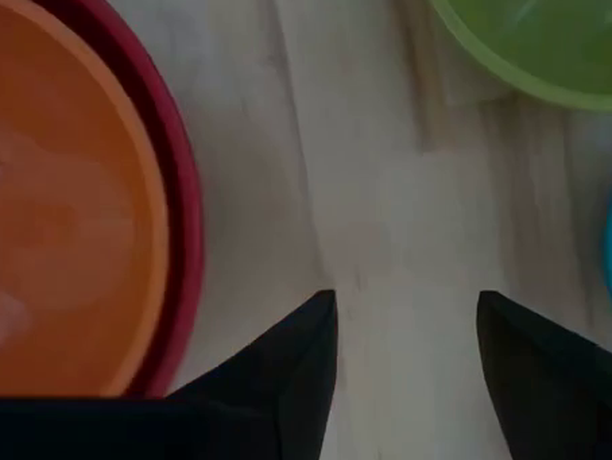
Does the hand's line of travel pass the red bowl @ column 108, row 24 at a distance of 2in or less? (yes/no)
no
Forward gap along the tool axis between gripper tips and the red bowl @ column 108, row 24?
I'd say 97mm.
